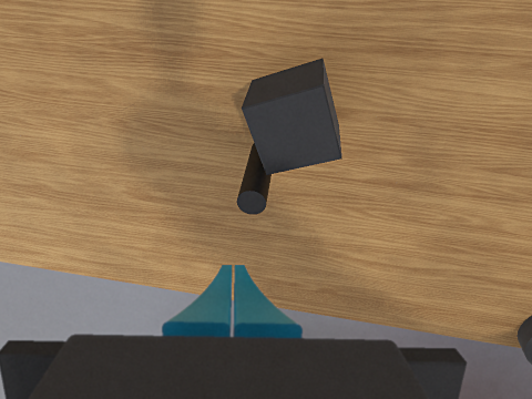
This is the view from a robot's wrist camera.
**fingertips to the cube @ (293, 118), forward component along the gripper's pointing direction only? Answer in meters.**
0.095 meters

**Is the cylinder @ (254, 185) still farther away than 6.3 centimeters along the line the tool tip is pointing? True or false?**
true

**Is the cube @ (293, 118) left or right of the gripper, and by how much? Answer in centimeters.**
3.5 centimeters to the right

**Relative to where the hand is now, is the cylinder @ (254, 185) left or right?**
right

